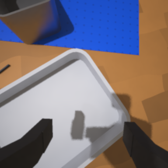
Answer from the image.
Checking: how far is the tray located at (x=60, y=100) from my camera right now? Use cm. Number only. 18.1
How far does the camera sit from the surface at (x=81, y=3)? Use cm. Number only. 20.9
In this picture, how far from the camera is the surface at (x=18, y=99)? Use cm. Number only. 17.7
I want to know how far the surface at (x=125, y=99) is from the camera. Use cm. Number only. 19.1
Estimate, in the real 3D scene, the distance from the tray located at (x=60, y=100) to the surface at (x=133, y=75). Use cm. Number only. 15.6
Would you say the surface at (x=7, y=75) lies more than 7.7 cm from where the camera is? yep
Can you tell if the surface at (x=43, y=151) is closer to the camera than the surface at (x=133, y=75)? yep
